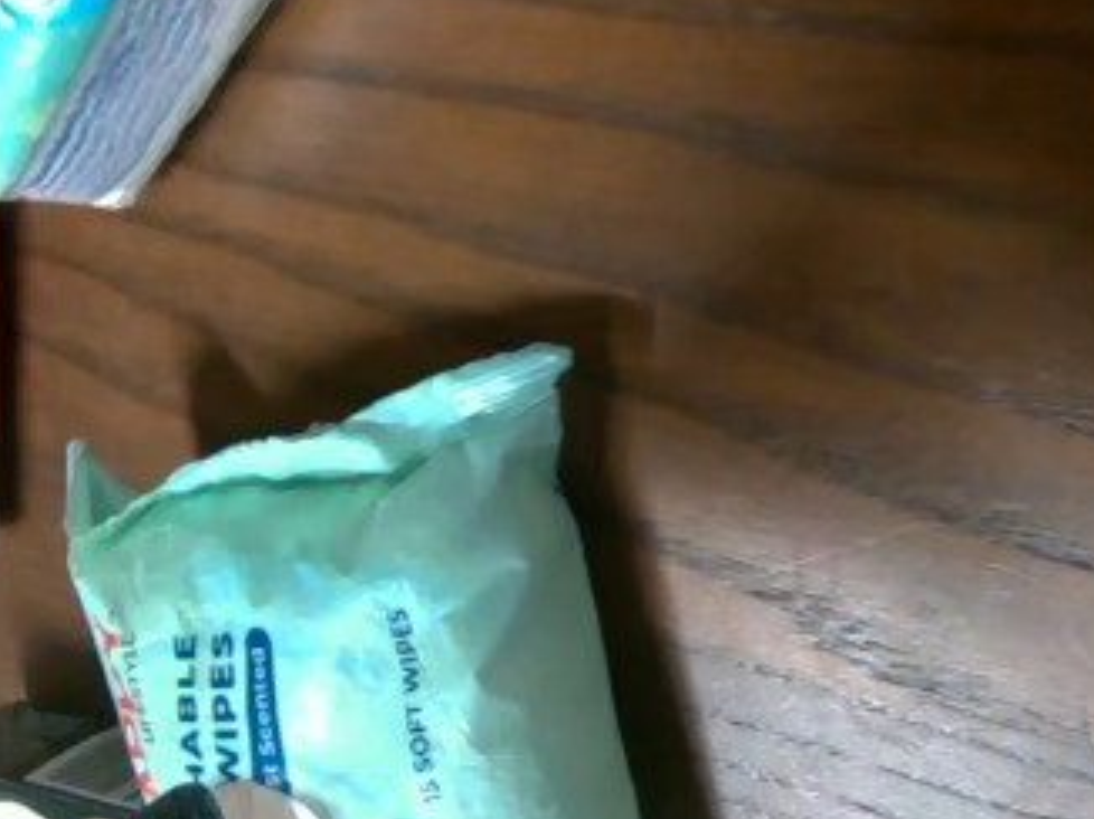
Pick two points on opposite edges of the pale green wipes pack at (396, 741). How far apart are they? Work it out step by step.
True size ≈ 5.7 cm
Opposite edges: (146, 789), (608, 702)
Size in the image = sqrt((608 - 146)^2 + (789 - 702)^2) = 470 px
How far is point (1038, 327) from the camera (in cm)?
10.7
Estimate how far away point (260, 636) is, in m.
0.121
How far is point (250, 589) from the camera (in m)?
0.122
